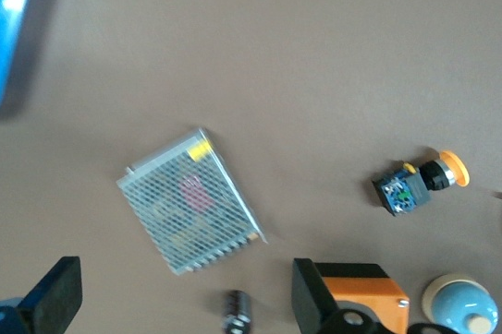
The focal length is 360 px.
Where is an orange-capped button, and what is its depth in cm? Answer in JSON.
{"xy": [421, 183], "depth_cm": 34.6}
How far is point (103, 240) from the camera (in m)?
0.400
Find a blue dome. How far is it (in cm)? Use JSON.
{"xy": [462, 307], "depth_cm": 34.9}
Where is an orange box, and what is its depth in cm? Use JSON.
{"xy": [363, 287], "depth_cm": 33.5}
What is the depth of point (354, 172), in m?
0.372
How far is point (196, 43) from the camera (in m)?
0.363
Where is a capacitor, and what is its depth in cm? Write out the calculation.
Position in the image: (236, 315)
Opposite edges: (224, 315), (251, 315)
Apparent size = 251 - 224 = 27 px
Real size ≈ 2.8 cm
Distance from the camera = focal length * real size / apparent size = 360 * 2.8 / 27 = 37.3 cm
